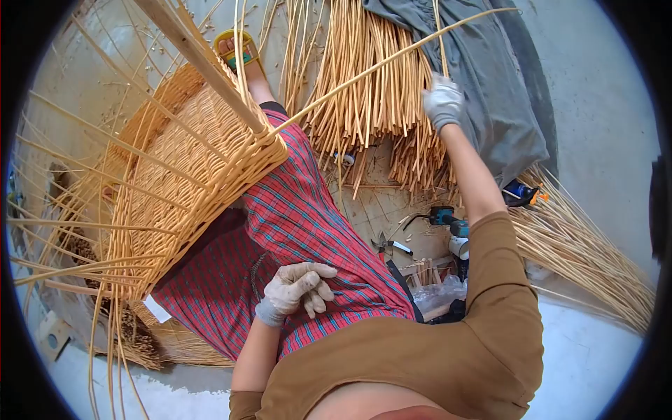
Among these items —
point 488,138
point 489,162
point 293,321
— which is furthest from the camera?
point 489,162

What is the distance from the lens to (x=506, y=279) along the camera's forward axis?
0.200m

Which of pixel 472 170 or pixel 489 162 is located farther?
pixel 489 162

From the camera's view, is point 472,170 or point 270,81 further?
point 270,81

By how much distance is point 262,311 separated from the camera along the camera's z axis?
335mm

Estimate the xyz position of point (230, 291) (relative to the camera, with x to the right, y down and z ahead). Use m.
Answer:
(-0.259, 0.199, 0.451)

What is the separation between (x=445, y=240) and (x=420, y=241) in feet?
0.414

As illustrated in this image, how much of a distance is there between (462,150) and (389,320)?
335 millimetres

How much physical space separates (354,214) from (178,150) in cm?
59.9

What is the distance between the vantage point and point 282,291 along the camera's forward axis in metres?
0.331

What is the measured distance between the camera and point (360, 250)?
403 millimetres

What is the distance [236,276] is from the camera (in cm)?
48.4

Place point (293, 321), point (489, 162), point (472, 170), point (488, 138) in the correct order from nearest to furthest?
point (472, 170), point (293, 321), point (488, 138), point (489, 162)

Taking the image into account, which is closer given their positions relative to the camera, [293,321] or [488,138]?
[293,321]

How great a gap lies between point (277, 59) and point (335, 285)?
27.26 inches

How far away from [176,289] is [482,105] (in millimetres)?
989

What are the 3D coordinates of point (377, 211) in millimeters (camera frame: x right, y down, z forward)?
(147, 8, 770)

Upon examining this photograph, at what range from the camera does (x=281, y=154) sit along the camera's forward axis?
12.06 inches

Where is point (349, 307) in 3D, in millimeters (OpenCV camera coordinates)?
(23, 188, 385)

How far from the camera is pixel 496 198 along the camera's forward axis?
300 millimetres

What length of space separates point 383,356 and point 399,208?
627mm

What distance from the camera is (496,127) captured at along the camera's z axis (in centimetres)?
56.2

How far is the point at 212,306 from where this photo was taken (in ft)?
1.302
